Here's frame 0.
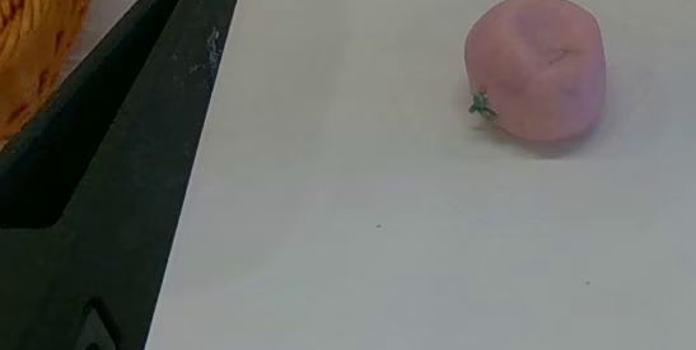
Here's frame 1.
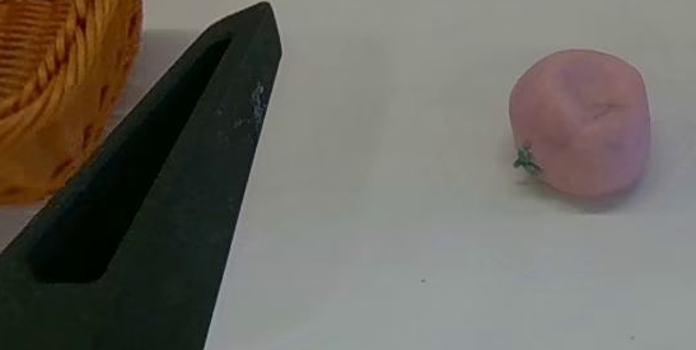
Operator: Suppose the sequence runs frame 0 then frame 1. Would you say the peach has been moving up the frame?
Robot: no
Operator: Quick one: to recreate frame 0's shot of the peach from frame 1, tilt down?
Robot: yes
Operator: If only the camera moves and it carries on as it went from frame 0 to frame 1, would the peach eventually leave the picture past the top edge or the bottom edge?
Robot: the bottom edge
